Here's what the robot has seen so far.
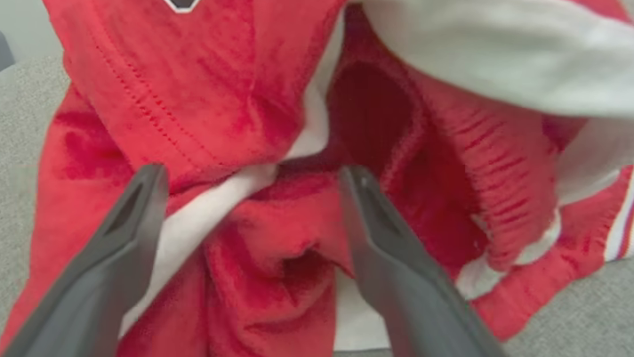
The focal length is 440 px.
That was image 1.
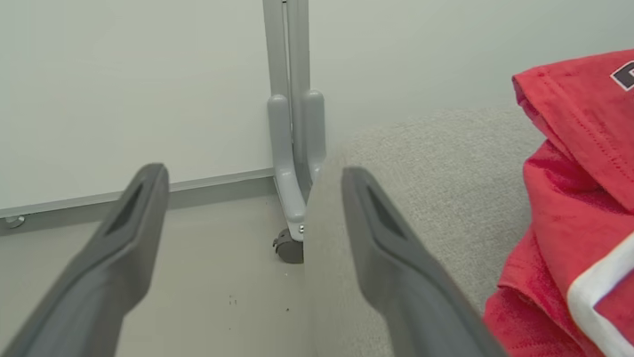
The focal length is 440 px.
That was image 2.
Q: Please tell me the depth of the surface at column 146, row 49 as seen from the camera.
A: 687 millimetres
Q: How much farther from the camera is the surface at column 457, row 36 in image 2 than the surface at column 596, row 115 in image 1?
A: 717 millimetres
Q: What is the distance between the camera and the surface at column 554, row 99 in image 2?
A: 278 millimetres
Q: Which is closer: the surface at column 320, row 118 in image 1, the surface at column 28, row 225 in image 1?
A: the surface at column 320, row 118 in image 1
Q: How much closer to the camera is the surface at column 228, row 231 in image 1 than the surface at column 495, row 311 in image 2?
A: 138 millimetres
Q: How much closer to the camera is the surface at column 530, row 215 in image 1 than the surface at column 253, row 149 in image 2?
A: 737 millimetres
